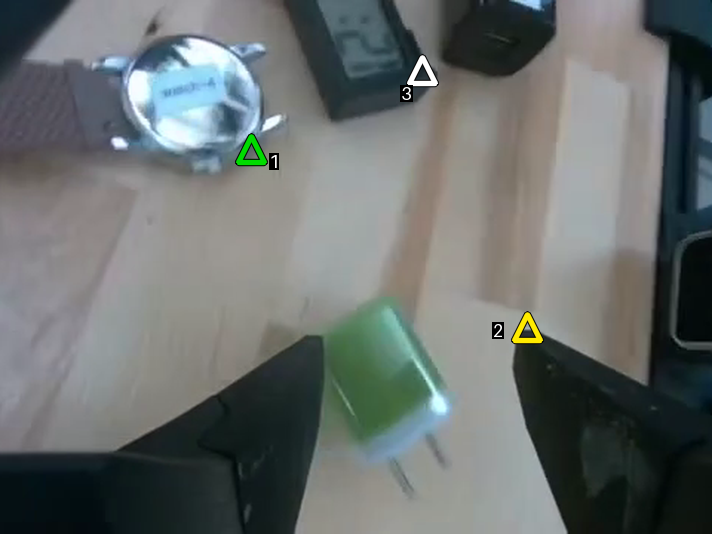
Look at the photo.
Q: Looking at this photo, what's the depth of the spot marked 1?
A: 14.5cm, roughly.
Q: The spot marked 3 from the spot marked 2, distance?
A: It's about 9.2cm.
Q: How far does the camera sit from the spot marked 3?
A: Depth: 15.2cm.
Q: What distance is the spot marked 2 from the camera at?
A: 16.2cm or so.
